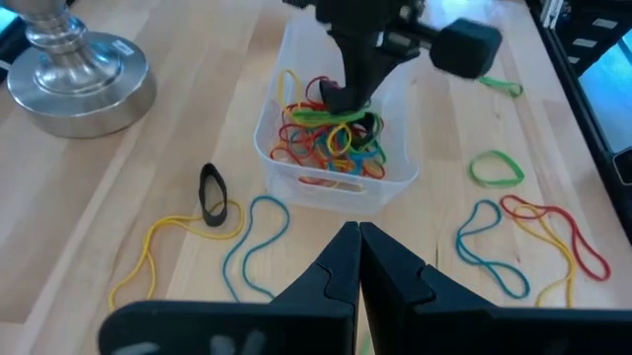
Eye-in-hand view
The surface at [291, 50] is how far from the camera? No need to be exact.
0.38 m
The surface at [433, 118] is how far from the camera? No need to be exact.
0.41 m
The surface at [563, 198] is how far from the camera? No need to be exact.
0.37 m
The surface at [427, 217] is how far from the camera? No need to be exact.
0.33 m
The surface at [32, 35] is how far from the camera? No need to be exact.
0.28 m
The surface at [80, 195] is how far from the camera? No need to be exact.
0.29 m
